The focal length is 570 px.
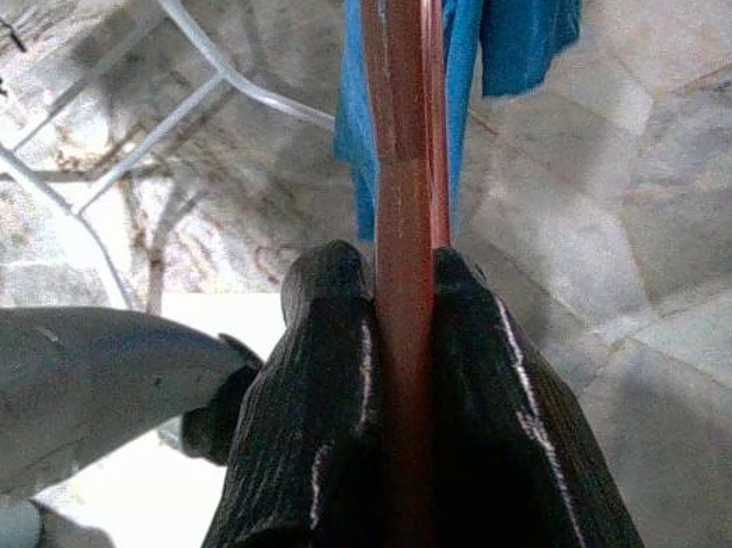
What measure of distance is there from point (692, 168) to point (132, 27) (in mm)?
1053

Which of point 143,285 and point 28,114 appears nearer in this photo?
point 143,285

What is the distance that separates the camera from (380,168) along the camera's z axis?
0.079 m

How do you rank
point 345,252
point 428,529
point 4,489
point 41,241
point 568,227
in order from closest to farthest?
point 428,529, point 345,252, point 4,489, point 568,227, point 41,241

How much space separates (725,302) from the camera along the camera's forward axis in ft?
2.443

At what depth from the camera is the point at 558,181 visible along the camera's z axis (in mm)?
832

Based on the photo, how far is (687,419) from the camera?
71.7 centimetres

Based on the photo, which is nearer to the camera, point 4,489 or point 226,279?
point 4,489

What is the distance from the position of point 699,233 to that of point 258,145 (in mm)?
675

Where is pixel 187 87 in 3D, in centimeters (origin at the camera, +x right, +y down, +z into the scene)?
(-33.0, -34.4, 102.7)

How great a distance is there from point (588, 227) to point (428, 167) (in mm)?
785

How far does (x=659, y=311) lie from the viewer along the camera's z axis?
754mm

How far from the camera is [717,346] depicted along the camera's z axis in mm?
733

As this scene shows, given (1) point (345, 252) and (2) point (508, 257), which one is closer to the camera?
(1) point (345, 252)

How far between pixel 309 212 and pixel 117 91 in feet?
1.645

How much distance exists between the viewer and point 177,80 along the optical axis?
1040mm

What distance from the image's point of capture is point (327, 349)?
0.206ft

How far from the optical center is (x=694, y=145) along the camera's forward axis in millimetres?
813

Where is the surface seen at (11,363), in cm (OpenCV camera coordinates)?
(-16.1, 4.1, 25.4)

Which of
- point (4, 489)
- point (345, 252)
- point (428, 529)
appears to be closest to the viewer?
point (428, 529)

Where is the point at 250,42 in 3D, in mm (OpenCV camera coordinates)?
(-214, -427, 1028)

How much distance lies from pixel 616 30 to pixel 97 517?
3.542 feet

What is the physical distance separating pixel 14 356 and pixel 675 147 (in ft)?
2.791
